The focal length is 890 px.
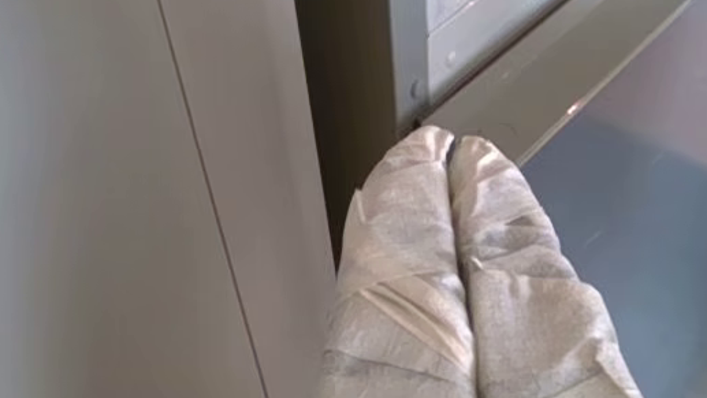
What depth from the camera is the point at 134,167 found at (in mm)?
340

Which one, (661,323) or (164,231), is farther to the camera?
(661,323)

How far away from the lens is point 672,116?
0.578m

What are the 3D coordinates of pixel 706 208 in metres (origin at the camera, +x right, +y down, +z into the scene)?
(0.307, 0.009, 0.766)

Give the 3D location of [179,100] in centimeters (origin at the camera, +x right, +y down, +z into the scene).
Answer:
(-6.7, -3.8, 34.6)

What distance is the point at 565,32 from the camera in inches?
19.37

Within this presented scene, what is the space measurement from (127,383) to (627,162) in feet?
1.074

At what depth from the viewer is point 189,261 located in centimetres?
38.8

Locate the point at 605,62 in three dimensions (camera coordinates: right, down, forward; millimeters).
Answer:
(135, -73, 474)

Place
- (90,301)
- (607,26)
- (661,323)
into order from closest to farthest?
(90,301) < (607,26) < (661,323)

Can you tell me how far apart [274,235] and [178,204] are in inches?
3.03

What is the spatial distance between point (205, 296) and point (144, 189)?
0.078 metres

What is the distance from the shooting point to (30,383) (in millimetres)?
338

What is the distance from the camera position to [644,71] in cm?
49.8

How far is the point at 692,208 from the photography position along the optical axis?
72.2 cm

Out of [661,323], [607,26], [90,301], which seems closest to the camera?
[90,301]

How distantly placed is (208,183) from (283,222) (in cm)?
6.6

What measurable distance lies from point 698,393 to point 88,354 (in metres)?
1.029

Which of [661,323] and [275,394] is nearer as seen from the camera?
[275,394]

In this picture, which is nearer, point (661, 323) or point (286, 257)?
point (286, 257)

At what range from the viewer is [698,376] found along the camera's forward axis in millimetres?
1140

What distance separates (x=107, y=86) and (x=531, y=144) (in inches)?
8.19

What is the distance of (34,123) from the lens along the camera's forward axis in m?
0.295
